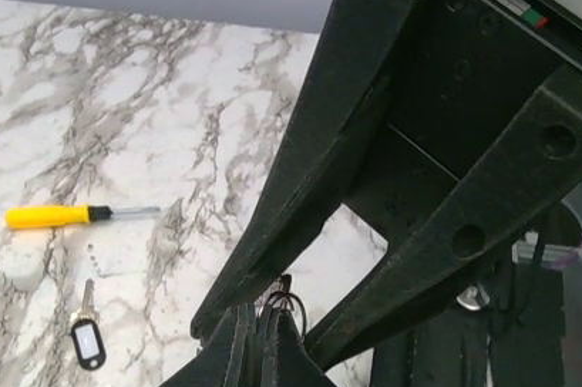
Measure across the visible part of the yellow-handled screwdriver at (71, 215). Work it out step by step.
Real size ~ 14.4 cm
Opposite edges: (6, 218), (159, 211)
Size in pixels = sqrt((159 - 6)**2 + (218 - 211)**2) = 153 px
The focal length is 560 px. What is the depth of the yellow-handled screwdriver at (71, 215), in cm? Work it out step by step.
Distance from the camera = focal length * real size / size in pixels = 560 * 14.4 / 153 = 52.7 cm
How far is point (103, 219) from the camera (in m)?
0.54
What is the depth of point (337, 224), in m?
0.54
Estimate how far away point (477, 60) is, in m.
0.14
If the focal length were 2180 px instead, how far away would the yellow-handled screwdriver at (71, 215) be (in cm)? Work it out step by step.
Distance from the camera = focal length * real size / size in pixels = 2180 * 14.4 / 153 = 205.2 cm
